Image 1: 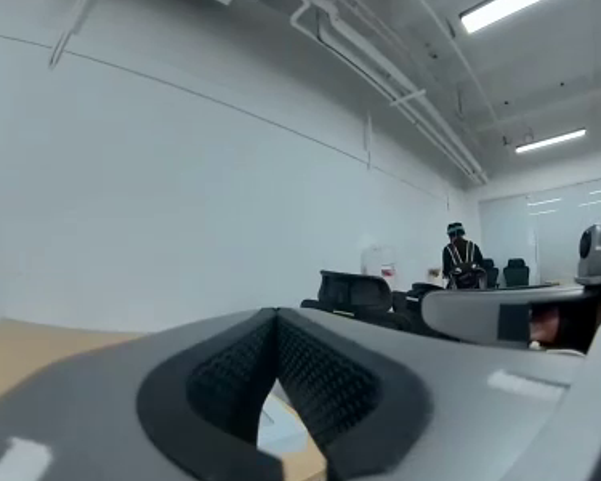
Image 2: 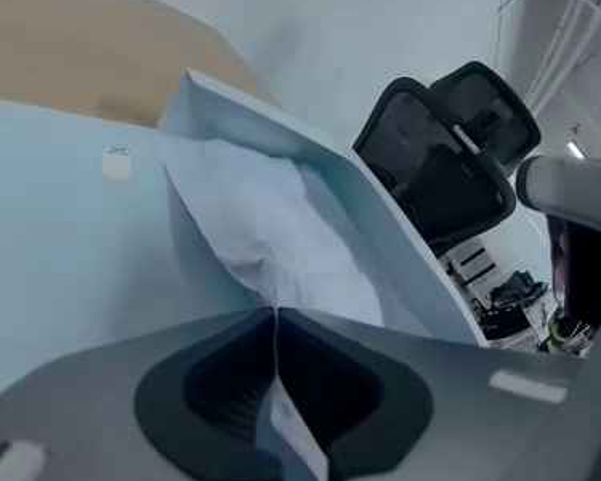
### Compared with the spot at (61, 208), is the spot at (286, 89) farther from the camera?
Yes.

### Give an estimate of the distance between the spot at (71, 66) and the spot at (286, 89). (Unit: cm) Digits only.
90

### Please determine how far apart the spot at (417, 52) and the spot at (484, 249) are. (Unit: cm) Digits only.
345

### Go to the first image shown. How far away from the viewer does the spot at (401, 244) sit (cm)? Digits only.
267

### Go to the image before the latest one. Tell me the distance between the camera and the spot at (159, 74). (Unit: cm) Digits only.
103

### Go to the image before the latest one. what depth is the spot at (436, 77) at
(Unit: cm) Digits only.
289

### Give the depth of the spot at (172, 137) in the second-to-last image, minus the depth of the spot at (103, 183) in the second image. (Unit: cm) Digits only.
101

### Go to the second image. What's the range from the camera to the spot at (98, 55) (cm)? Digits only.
15

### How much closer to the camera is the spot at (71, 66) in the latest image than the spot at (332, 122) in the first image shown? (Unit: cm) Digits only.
188

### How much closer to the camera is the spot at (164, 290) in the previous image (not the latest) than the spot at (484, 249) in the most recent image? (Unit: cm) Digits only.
227

